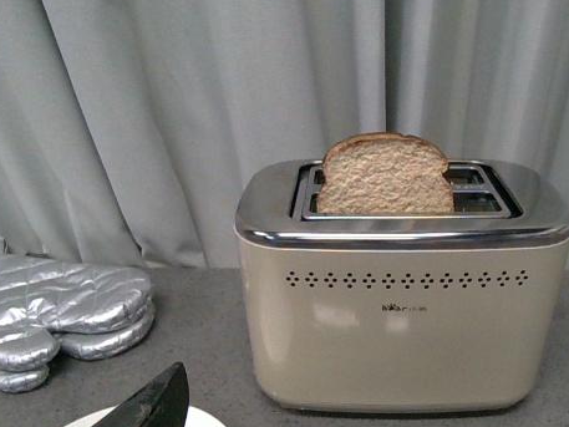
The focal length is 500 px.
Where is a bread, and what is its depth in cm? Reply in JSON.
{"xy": [379, 172], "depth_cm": 36.7}
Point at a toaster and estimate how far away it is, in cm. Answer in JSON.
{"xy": [381, 314], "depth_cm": 35.7}
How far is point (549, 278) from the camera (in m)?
0.349
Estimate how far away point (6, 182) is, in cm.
59.8
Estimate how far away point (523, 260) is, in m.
0.336
